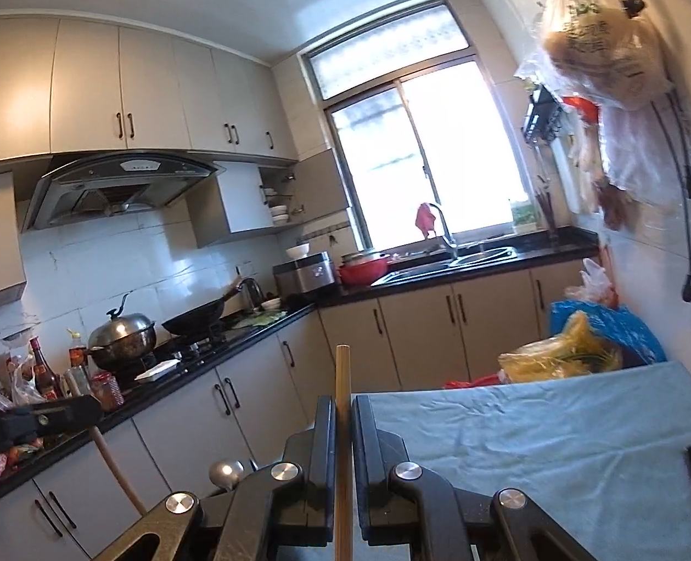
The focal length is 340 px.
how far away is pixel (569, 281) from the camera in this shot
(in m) 1.220m
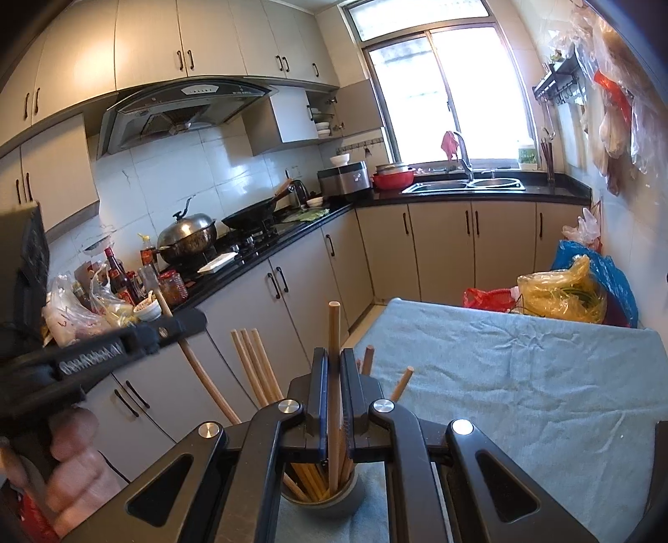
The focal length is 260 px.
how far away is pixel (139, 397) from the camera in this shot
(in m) 0.635m
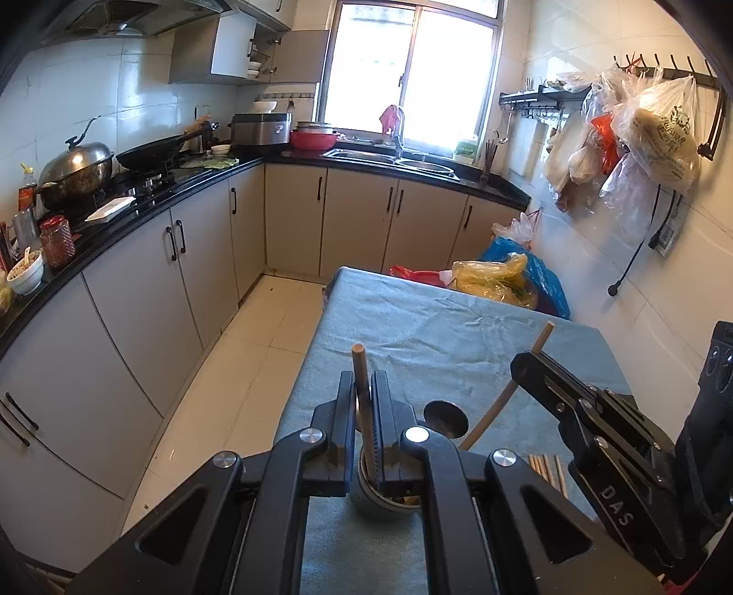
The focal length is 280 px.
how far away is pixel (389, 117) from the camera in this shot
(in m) 1.368m
